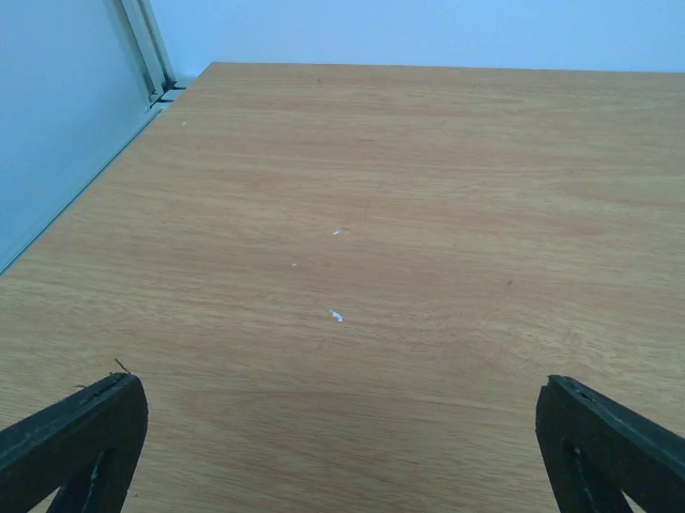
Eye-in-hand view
(1) Estimate the distance between the camera and the spot at [506, 390]. Roughly is fine. Tell me briefly.
Solution: 7 inches, roughly.
(2) What's the 3D distance the spot at [305, 311] to the spot at [168, 159]? Roughly is fine. Tell me briefly.
Solution: About 7 inches apart.
(3) The spot at [472, 142] is further than the spot at [543, 356] by how much? Roughly is fine. Tell me briefly.
Solution: It's 5 inches deeper.
(4) More than 15 inches between the camera and the spot at [473, 433]?
Solution: Nope
(5) How far from the spot at [473, 433] is the spot at [672, 313]? Roughly is fine. Tell me briefly.
Solution: About 5 inches, straight-line.
(6) From this vantage point, how far off is the spot at [672, 313]? Roughly is fine. Tell me briefly.
Solution: Estimated at 8 inches.
(7) Ranking the spot at [305, 311] and the spot at [168, 159] by distance from the camera, which comes out farther? Tell me briefly.
Solution: The spot at [168, 159] is farther.
(8) Not the pixel distance, the real one: how far is the spot at [543, 356] from the spot at [472, 142]? Roughly is fine. Tell me briefly.
Solution: Looks like 7 inches.
